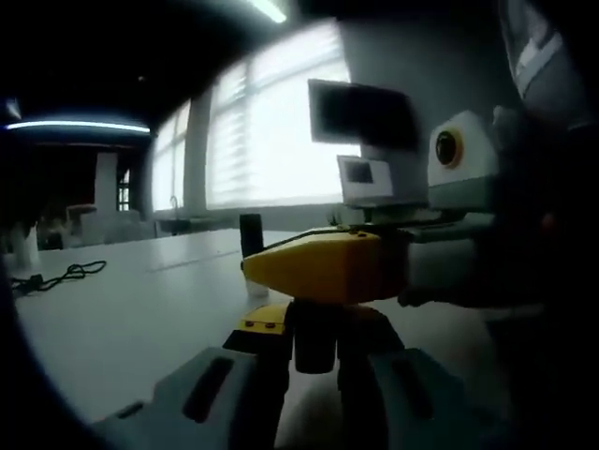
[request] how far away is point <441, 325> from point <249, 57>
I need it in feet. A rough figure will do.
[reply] 9 ft.
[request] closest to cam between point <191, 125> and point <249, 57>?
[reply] Point <249, 57>.
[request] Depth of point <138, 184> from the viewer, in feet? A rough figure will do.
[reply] 12 ft.
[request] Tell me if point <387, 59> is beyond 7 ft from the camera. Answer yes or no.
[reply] No.
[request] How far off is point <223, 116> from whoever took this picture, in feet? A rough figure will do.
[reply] 6 ft.
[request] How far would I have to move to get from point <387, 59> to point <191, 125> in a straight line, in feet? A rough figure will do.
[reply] 9 ft.
